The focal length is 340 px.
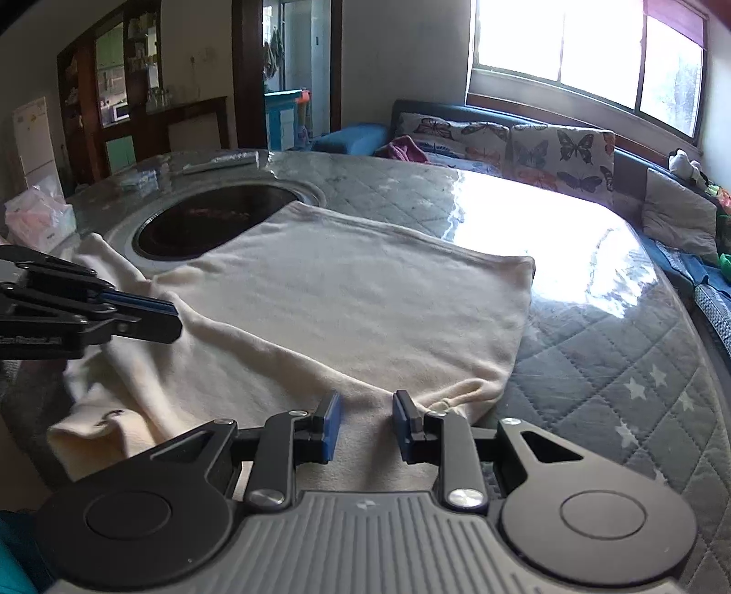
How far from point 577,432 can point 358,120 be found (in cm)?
219.8

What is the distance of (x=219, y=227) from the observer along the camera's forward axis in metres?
0.379

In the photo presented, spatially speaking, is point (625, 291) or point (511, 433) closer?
point (511, 433)

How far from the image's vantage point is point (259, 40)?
72.98 inches

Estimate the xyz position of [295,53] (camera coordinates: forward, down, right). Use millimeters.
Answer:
(3285, -3329, -905)

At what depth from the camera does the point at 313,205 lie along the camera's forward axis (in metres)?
0.421

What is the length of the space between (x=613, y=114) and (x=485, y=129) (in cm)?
135.9

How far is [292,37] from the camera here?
3117mm

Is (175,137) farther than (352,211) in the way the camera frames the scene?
Yes

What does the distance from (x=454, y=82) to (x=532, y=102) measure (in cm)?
81.4

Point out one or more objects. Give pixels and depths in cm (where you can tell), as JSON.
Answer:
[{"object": "bright window", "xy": [584, 60]}, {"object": "quilted table", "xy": [616, 366], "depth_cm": 21.2}, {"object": "sofa", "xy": [502, 133], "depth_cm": 153.1}]

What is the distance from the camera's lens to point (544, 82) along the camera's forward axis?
1892 mm

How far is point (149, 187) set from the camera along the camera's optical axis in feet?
1.752

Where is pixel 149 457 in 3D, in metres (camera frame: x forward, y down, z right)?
(0.061, 0.032, -0.050)

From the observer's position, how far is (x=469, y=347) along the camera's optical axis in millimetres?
218

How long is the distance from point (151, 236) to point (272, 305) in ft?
0.848

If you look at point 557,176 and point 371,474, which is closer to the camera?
point 371,474

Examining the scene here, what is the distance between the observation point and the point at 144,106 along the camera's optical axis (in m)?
2.186
